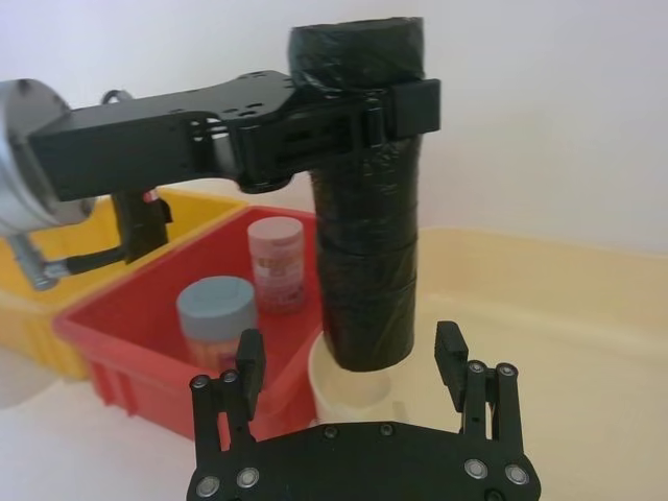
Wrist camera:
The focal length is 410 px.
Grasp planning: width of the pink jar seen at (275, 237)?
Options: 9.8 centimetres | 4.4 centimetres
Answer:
4.4 centimetres
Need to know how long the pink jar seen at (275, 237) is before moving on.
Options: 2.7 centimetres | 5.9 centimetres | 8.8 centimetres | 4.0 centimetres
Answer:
8.8 centimetres
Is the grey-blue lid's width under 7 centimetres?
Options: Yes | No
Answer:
Yes
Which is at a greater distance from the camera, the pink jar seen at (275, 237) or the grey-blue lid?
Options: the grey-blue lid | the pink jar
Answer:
the pink jar
